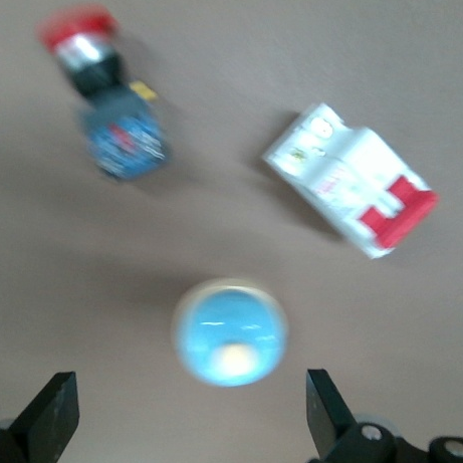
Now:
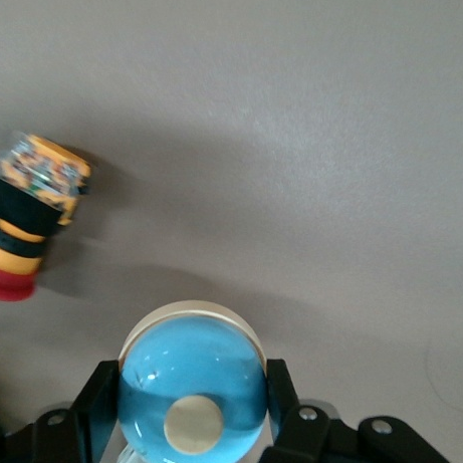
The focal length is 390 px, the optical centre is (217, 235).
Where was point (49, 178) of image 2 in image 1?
out of view
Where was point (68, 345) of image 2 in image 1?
[239, 8]
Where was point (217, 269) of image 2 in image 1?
out of view
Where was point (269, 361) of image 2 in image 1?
on the gripper
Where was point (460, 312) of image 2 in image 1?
out of view
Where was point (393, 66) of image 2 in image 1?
out of view
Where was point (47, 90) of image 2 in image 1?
out of view
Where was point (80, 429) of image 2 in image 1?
on the gripper
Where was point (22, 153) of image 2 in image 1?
out of view
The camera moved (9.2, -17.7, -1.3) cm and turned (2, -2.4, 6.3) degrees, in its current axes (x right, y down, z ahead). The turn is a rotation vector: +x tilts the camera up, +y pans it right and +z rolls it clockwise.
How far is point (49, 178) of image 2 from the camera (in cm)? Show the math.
Match in image 1: out of view, so can't triangulate
Estimated depth ≈ 17.6 cm
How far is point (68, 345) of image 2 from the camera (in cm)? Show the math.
Match in image 1: (239, 8)
Lens distortion: small
Corrected for the turn = (239, 8) rotated by (-2, 2.4, -6.3) degrees = (231, 24)
Disparity in y = 24 − 345 = -321 px
Pixels from centre = 24 − 235 = -211 px
Depth = (focal length × move down − pixels from centre × move ahead) ÷ disparity = (390 × (-17.7) − (-211) × (-1.3)) ÷ (-321) = (-6903 − 274.3) ÷ (-321) = -7177.3 ÷ (-321) = 22.4 cm
